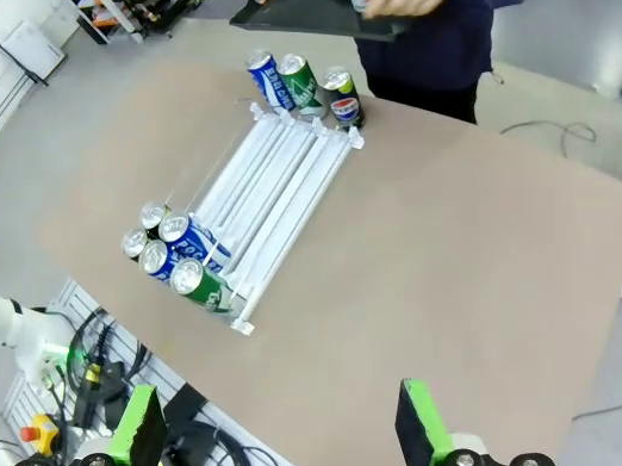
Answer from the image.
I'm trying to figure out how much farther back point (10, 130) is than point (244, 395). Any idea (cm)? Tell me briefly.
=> 276.6 cm behind.
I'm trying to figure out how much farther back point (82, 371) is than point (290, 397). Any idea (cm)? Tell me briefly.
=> 29.8 cm behind.
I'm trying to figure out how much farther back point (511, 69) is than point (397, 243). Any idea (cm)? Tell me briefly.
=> 114.5 cm behind.
